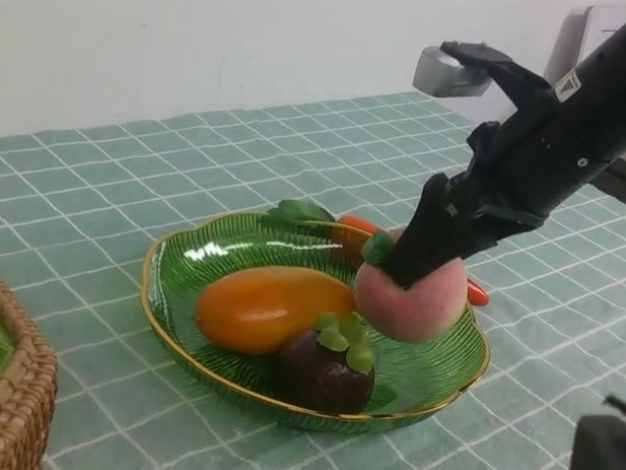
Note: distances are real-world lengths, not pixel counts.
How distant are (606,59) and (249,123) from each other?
568 millimetres

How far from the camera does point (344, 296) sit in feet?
2.025

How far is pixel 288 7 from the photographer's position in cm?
100.3

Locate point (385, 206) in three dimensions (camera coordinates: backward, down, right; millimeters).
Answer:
(-899, -28, 70)

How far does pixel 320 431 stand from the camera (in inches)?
22.14

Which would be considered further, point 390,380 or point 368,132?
point 368,132

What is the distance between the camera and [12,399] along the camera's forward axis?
1.217ft

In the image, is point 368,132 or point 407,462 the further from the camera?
point 368,132

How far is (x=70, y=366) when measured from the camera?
57.5 cm

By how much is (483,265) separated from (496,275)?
0.058 feet

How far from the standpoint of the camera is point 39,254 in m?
0.682

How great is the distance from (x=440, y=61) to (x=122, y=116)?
47.1 cm

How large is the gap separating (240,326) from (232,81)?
1.566 feet

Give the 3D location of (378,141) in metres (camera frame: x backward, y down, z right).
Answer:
(-1.054, -0.107, 0.075)

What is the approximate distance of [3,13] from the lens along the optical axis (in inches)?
31.06

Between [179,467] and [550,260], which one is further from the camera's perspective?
[550,260]

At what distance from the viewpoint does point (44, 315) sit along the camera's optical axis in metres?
0.616

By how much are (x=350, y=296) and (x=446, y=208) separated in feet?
0.369

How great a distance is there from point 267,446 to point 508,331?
267 mm

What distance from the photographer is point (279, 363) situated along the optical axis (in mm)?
580

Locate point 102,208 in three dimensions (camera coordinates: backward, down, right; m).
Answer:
(-0.767, -0.022, -0.177)
